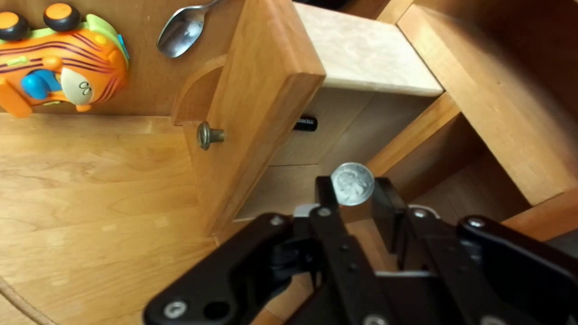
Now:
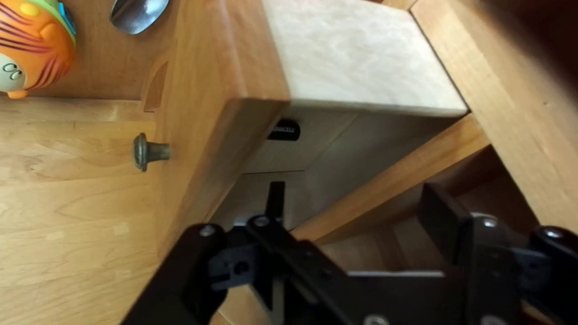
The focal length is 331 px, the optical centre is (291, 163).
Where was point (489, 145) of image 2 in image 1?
[460, 112]
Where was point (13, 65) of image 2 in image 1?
[86, 83]
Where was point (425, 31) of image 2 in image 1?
[409, 38]
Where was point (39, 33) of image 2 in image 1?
[107, 57]
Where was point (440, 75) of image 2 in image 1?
[421, 67]
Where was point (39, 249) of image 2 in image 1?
[97, 238]
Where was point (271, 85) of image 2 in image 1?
[314, 66]
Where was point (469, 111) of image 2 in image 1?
[444, 90]
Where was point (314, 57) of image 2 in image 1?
[335, 53]
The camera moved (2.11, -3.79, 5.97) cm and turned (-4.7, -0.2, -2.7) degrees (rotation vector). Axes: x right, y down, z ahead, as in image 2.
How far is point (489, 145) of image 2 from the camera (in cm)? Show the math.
Same point in image 1: (460, 112)
Lens distortion: small
With the camera's turn undone = (460, 112) rotated by (4.7, 0.2, 2.7) degrees = (467, 92)
Disparity in y = 92 - 145 = -53 px
Pixels from centre = 92 - 163 = -71 px
Depth = (focal length * move down - pixels from centre * move ahead) / disparity = (331 * (-3.79) - (-71) * 5.97) / (-53) = (-1254.49 - (-423.87)) / (-53) = -830.62 / (-53) = 15.7 cm
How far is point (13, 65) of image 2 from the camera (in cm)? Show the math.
Same point in image 1: (86, 83)
Lens distortion: small
With the camera's turn undone = (86, 83) rotated by (4.7, 0.2, 2.7) degrees = (87, 44)
Disparity in x = 87 - 13 = 74 px
Pixels from centre = 87 - 291 = -204 px
Depth = (focal length * move right - pixels from centre * move ahead) / disparity = (331 * 2.11 - (-204) * 5.97) / 74 = (698.41 - (-1217.88)) / 74 = 1916.29 / 74 = 25.9 cm
